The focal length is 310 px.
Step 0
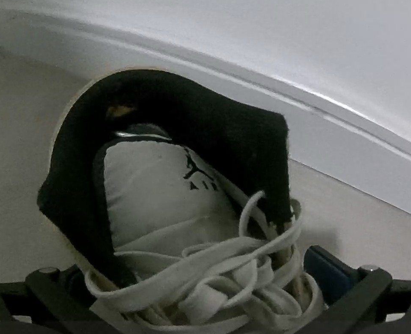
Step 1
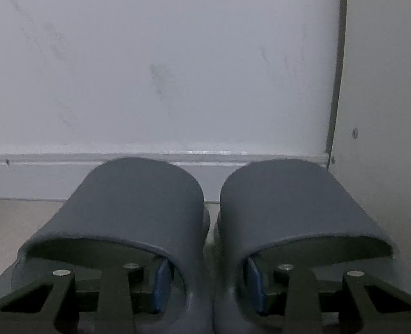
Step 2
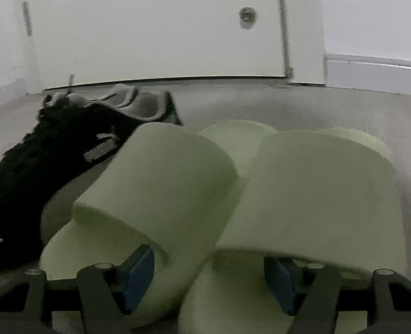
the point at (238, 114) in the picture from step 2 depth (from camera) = 18.7 inches
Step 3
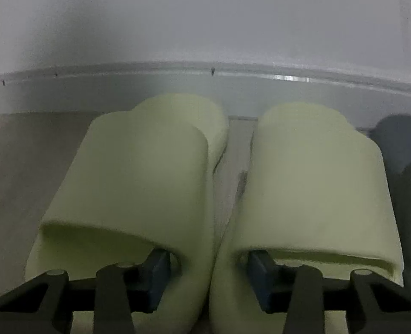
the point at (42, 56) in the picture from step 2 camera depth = 34.0 inches
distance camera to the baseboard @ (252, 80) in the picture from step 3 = 12.6 inches
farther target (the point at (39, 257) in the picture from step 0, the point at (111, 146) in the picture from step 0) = the point at (39, 257) in the picture from step 0
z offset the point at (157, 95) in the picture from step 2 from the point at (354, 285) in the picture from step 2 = 9.3 inches
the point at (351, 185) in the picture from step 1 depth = 12.3 inches
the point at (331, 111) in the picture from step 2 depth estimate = 17.5 inches
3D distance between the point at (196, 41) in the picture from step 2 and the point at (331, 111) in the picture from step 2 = 12.8 inches
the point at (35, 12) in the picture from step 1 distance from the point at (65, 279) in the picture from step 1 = 13.5 inches
